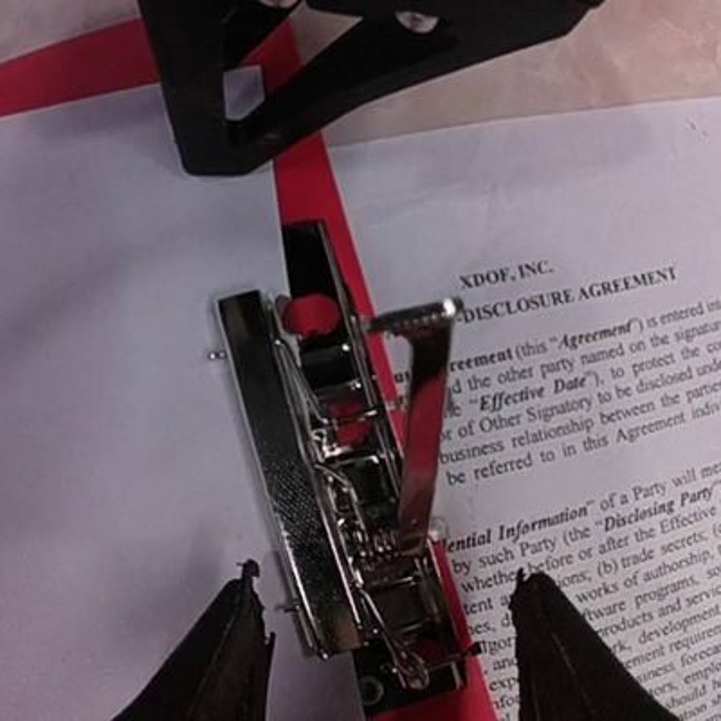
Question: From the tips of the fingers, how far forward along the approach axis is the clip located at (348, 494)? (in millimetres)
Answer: ~22 mm

